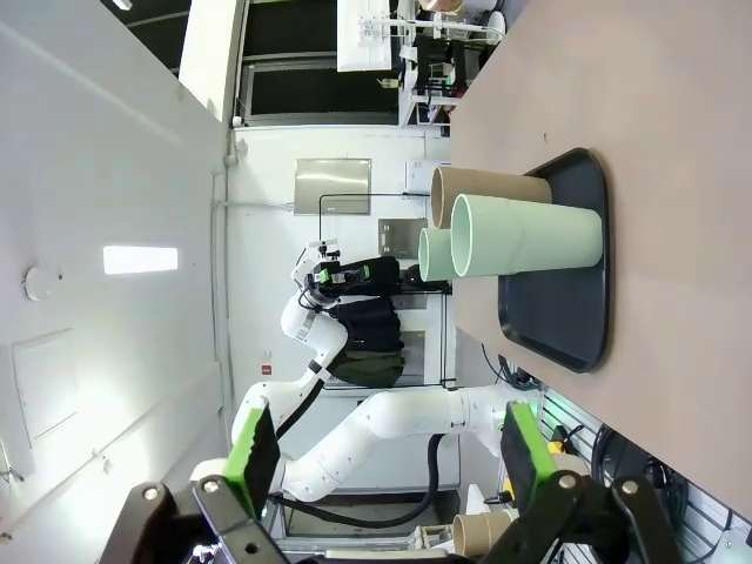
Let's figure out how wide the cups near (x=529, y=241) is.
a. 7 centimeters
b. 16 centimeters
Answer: a. 7 centimeters
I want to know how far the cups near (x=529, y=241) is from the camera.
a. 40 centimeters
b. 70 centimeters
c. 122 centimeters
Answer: a. 40 centimeters
